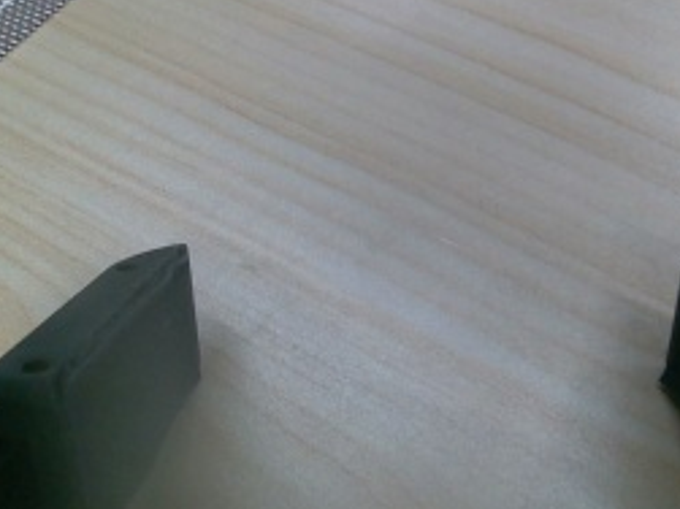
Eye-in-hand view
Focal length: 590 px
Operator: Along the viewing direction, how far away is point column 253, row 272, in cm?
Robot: 11.2 cm
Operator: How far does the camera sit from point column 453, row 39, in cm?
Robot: 13.7 cm
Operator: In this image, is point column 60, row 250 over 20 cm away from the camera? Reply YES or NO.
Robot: NO
